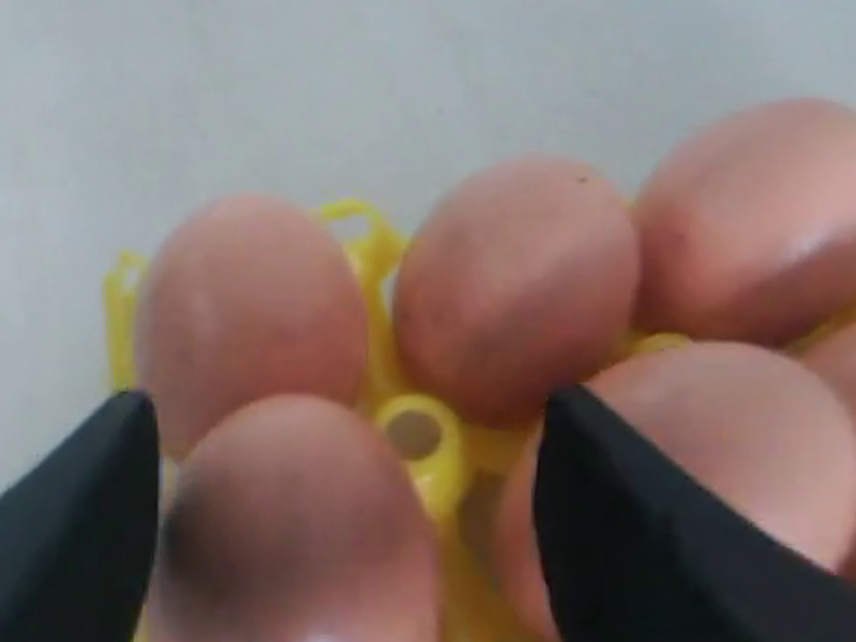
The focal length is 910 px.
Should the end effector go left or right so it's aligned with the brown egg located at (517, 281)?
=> My answer: right.
